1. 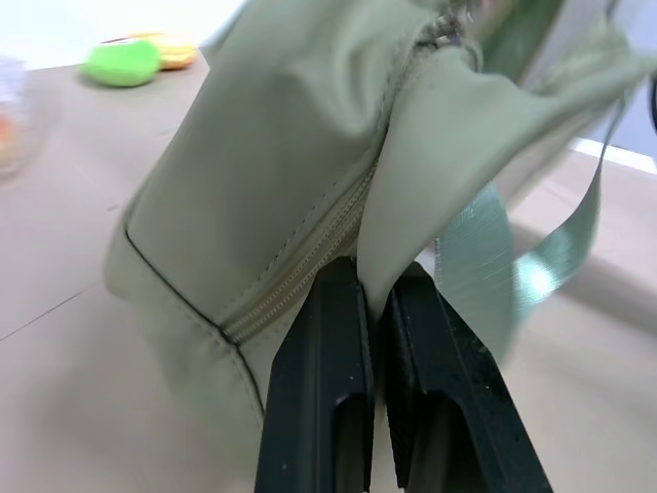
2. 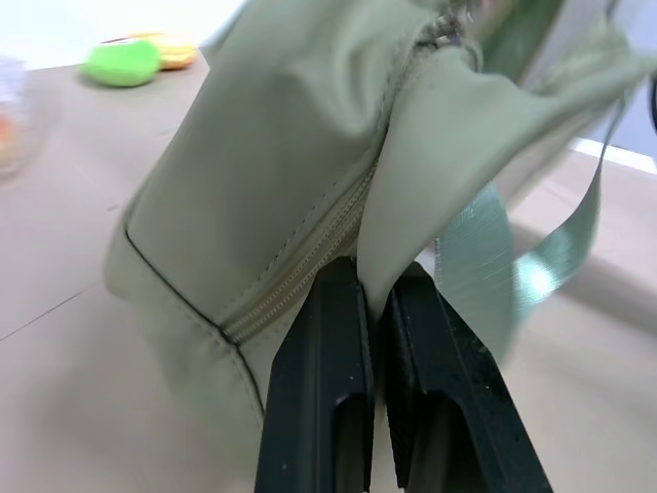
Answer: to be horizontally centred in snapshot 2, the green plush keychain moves right.
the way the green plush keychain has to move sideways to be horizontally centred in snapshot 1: right.
